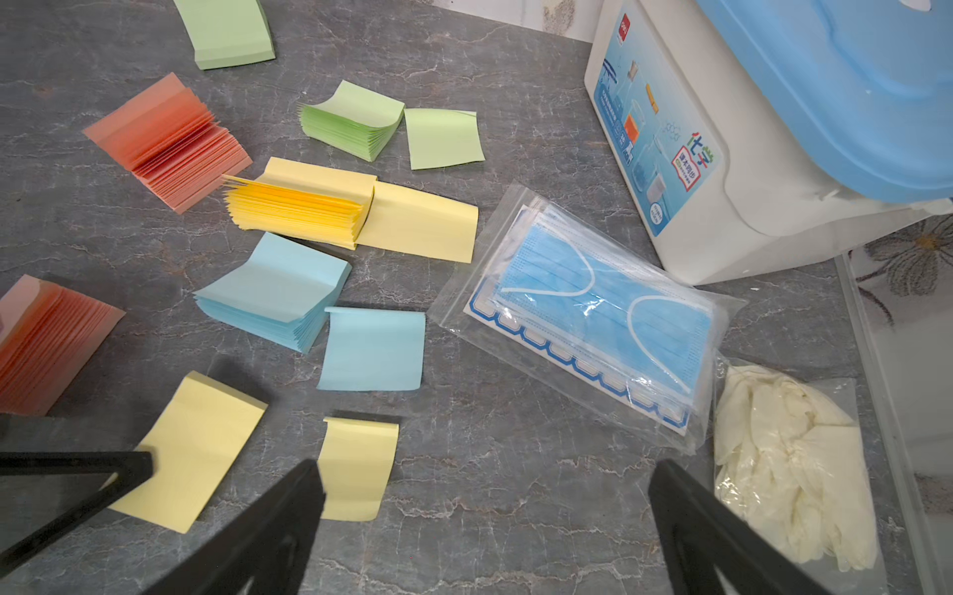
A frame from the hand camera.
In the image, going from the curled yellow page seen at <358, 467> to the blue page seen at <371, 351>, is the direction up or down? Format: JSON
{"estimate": "up"}
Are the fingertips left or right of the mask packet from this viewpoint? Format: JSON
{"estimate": "left"}
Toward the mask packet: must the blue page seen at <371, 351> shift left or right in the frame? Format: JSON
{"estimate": "right"}
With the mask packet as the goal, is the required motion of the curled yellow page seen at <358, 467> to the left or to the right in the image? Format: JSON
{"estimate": "right"}
